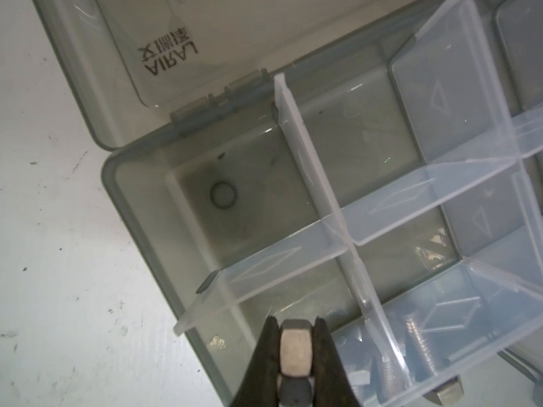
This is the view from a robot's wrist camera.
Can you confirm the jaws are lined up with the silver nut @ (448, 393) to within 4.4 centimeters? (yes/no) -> No
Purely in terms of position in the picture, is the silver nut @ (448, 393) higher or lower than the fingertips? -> Lower
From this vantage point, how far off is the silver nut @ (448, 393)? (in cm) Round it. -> About 13 centimeters
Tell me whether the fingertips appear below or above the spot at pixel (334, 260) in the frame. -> Below
